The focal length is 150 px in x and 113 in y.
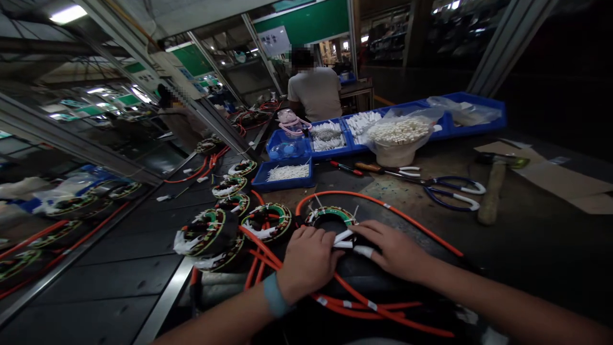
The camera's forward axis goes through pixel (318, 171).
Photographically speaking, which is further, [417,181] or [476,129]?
[476,129]

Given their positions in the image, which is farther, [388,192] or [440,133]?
[440,133]

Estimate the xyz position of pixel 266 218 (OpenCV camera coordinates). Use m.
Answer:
(-0.143, 0.173, 0.416)

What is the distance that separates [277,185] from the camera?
48.3 cm

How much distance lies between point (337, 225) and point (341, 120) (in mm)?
518

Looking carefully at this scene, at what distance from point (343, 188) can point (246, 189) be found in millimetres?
342

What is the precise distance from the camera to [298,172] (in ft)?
1.768

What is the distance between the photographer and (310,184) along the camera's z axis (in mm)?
478

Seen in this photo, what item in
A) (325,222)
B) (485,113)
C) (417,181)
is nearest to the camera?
(325,222)

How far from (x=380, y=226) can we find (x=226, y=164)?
2.749ft

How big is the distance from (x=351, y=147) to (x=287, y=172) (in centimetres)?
25.8

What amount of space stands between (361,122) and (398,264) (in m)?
0.552

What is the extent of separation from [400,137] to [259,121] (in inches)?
47.30

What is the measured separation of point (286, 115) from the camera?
0.564m

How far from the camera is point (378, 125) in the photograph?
1.313ft

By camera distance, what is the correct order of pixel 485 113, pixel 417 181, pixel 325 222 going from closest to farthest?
pixel 325 222 → pixel 417 181 → pixel 485 113

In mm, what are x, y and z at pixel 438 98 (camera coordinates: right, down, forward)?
(457, -367, 573)

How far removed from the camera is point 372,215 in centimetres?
36.7

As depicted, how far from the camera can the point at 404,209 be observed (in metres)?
0.357

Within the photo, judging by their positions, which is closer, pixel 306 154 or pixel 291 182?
pixel 291 182

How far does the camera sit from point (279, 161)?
56.5 centimetres

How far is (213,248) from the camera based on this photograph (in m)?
0.324

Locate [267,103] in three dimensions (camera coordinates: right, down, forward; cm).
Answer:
(-60.2, -105.8, 176.5)
